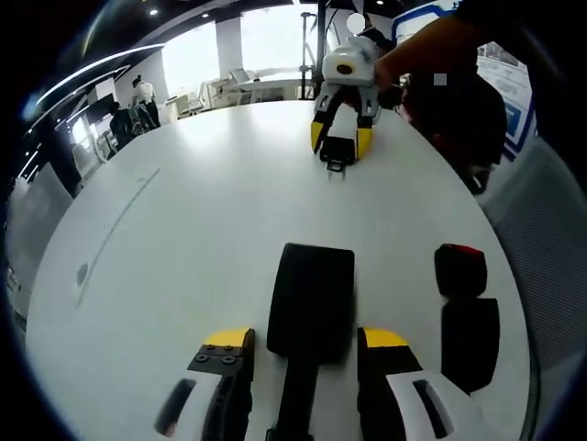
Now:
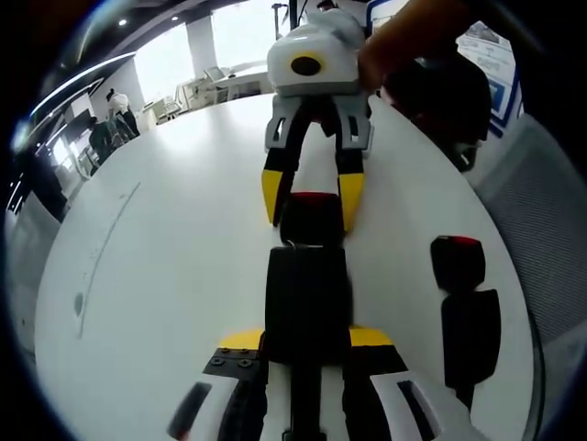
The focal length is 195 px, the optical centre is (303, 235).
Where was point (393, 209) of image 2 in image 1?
[402, 218]
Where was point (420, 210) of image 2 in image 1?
[428, 221]
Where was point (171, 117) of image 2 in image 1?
[194, 113]
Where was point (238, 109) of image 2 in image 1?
[261, 112]
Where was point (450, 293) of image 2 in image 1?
[451, 299]
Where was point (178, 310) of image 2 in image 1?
[184, 291]
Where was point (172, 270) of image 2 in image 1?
[184, 253]
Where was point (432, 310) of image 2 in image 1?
[432, 316]
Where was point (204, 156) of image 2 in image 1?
[225, 153]
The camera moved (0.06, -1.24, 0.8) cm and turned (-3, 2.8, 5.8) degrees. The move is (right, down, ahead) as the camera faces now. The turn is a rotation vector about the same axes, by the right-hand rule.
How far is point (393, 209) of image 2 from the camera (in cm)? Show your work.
In image 1: (402, 218)
Lens distortion: too large to triangulate
Depth ~ 18.7 cm
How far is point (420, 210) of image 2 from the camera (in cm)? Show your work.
In image 1: (428, 221)
Lens distortion: too large to triangulate
Depth ~ 18.6 cm
